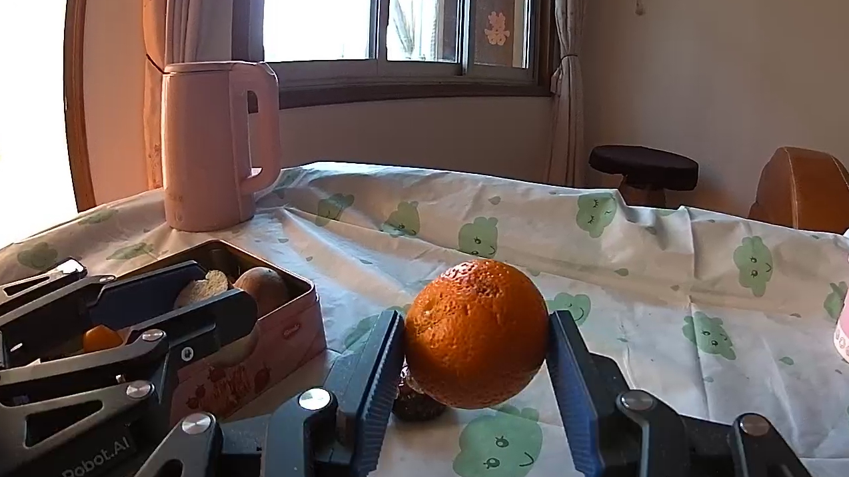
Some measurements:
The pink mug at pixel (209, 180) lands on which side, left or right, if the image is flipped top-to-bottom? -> left
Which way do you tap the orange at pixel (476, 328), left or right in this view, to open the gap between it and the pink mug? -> right
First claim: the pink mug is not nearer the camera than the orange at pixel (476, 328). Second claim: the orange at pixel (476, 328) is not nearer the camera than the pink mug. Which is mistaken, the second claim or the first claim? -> the second claim
